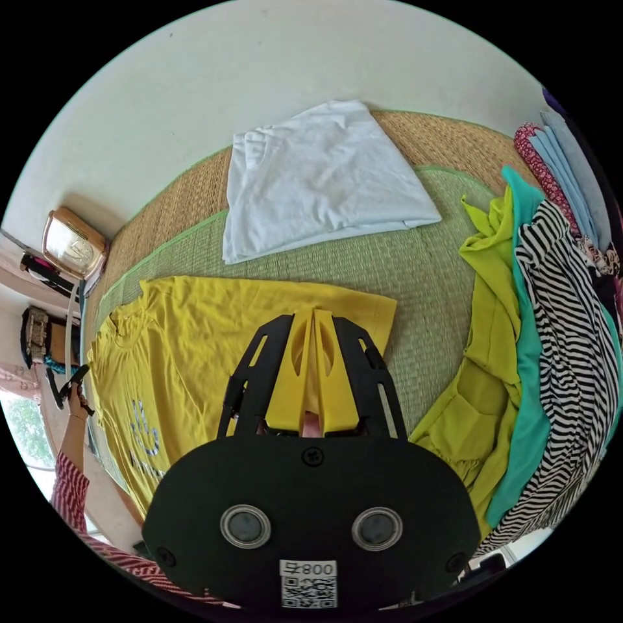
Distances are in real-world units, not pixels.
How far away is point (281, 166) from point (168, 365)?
0.39 m

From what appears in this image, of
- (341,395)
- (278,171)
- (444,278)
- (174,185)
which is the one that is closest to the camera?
(341,395)

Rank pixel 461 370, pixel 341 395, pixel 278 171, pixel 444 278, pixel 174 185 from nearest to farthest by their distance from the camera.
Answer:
pixel 341 395 → pixel 461 370 → pixel 444 278 → pixel 278 171 → pixel 174 185

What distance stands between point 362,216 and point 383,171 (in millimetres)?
102

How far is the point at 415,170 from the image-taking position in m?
0.22

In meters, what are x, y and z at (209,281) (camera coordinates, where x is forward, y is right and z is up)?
(0.263, -0.169, 0.057)

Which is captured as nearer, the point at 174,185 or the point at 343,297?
the point at 343,297

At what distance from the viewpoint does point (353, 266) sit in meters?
0.22

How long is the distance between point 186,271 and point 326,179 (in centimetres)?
28.6

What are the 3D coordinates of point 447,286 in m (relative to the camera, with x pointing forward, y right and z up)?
(0.189, 0.166, 0.037)

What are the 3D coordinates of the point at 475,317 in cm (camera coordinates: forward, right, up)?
(16.7, 19.3, -0.1)

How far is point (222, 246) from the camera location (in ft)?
0.89

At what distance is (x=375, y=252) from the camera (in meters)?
0.22

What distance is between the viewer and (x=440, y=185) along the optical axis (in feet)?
0.69

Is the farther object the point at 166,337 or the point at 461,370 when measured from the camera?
the point at 166,337

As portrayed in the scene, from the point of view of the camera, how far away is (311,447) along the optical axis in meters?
0.05

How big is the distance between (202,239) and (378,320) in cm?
33.2

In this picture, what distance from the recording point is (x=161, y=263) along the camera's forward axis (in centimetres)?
30.8

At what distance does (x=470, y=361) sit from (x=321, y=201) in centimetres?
26.8

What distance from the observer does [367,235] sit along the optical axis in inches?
8.74

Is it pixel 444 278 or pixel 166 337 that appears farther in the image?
pixel 166 337

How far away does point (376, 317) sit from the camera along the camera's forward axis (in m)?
0.20

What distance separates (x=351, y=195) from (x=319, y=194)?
0.04 metres
